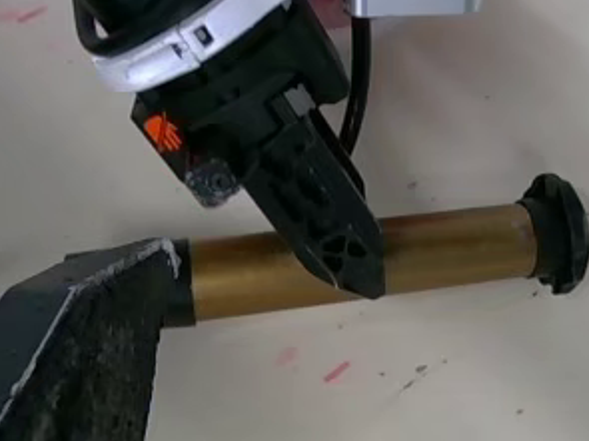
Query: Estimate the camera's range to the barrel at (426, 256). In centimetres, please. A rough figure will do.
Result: That's 28 cm.
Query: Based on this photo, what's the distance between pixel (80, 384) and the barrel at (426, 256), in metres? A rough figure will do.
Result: It's about 0.21 m.
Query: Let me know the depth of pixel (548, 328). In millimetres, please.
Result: Maybe 291 mm.
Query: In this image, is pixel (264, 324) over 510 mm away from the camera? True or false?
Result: false
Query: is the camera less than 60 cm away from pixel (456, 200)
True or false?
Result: true
